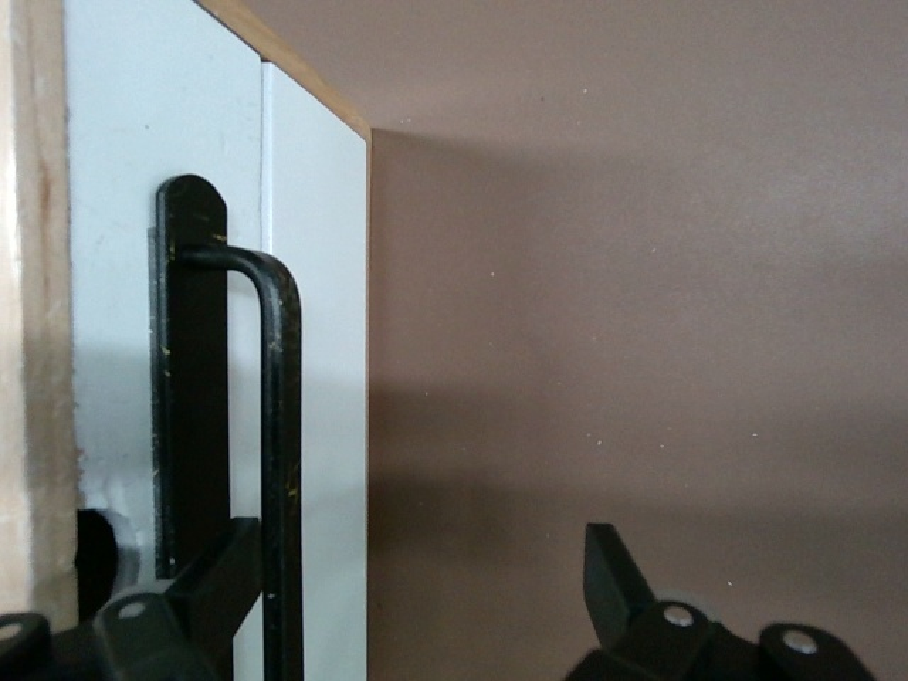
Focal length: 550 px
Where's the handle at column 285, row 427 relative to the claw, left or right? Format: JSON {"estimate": "left"}
